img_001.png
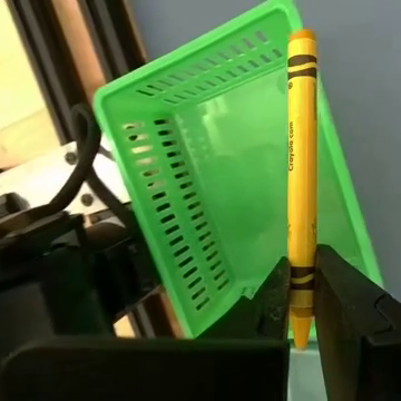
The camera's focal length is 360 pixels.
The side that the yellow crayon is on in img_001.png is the right.
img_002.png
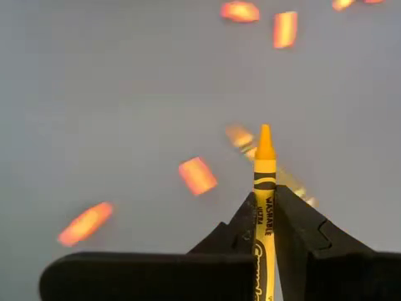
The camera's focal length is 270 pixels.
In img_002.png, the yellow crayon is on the right.
